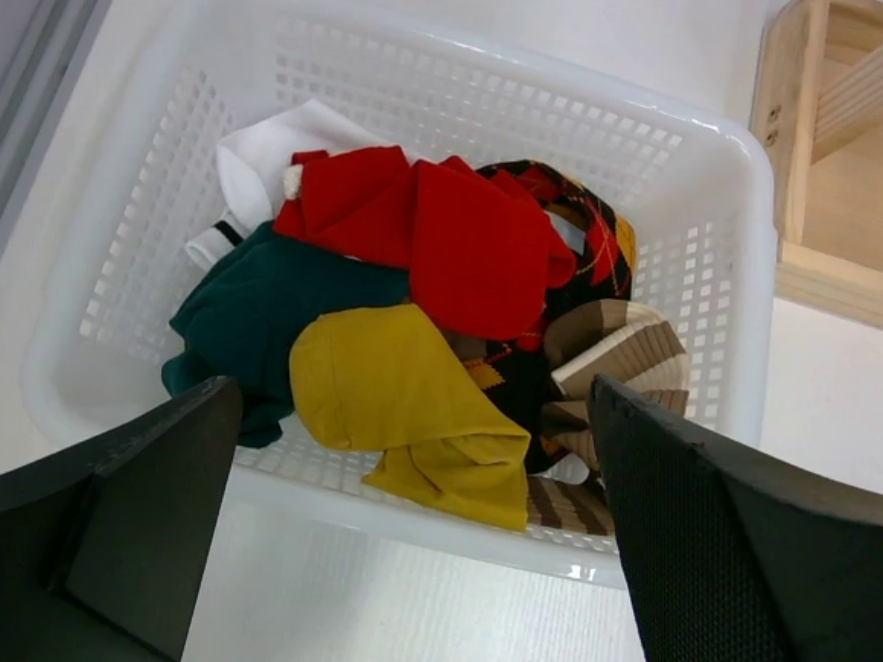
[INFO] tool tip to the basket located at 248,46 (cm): 27.7
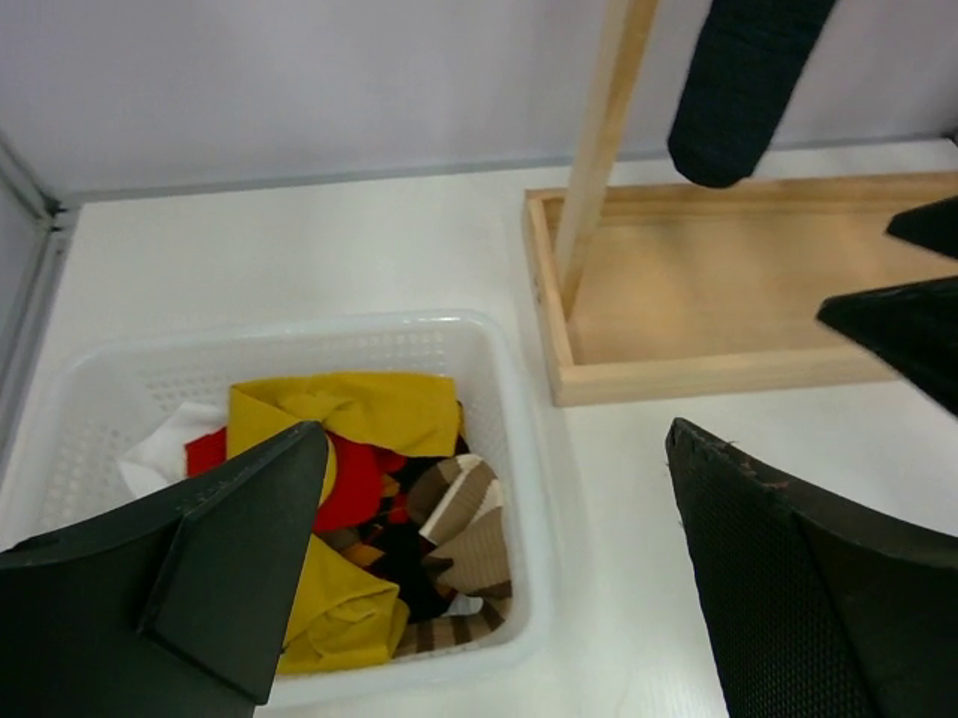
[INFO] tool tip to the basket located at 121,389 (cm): 43.2
